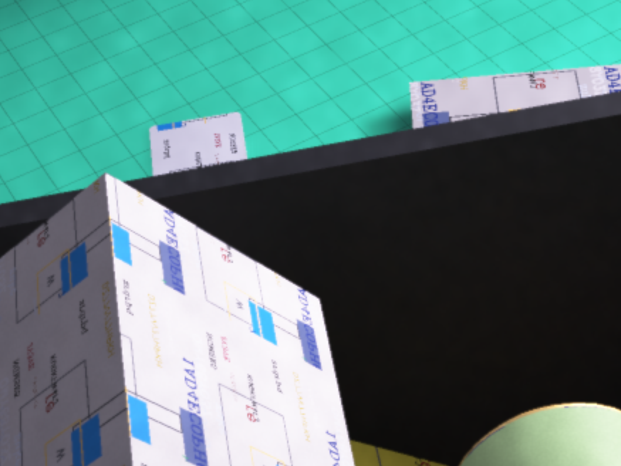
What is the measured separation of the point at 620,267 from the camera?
0.543 metres

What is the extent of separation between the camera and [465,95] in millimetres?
818

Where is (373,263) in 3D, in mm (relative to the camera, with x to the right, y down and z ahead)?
(22, 11, 522)

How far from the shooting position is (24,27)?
947 mm

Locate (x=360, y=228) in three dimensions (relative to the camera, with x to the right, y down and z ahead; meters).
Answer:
(0.017, -0.002, 0.509)

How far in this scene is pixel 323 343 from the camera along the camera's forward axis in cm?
46.0

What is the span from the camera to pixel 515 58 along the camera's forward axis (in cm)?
87.1

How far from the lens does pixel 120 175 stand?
833 mm

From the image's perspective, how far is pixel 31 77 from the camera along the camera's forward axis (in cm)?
90.8

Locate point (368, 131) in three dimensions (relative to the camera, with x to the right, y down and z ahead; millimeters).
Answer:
(33, -58, 838)

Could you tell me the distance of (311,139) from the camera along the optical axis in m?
0.838

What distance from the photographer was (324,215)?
1.648 ft
